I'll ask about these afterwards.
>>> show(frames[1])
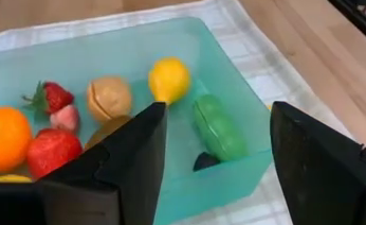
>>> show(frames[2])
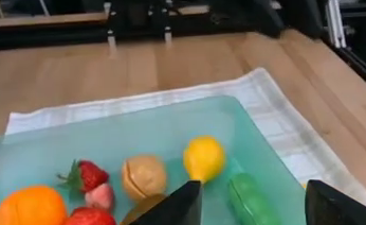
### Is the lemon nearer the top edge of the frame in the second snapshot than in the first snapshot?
No.

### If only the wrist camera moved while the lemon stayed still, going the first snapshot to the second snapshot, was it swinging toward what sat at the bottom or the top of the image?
The top.

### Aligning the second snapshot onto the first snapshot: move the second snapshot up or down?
Up.

